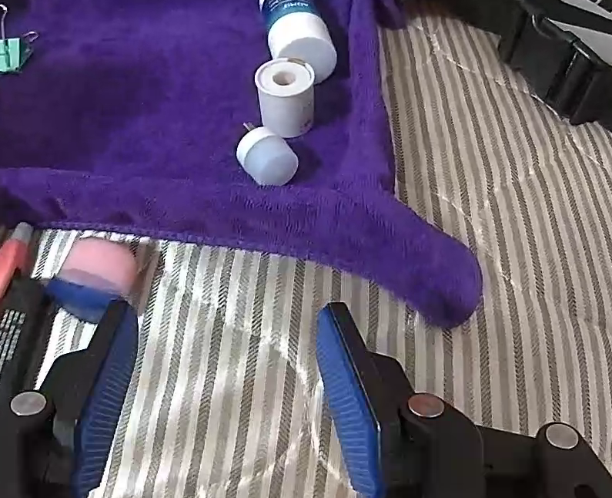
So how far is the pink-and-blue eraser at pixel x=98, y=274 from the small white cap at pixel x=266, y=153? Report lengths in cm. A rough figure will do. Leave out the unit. 9
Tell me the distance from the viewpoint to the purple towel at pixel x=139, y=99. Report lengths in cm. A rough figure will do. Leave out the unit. 26
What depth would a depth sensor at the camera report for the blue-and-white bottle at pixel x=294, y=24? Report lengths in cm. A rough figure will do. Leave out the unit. 24
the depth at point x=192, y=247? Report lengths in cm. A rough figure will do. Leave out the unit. 21
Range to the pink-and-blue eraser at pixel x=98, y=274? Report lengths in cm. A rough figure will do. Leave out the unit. 19
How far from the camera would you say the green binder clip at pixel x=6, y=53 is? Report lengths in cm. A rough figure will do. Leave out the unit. 28
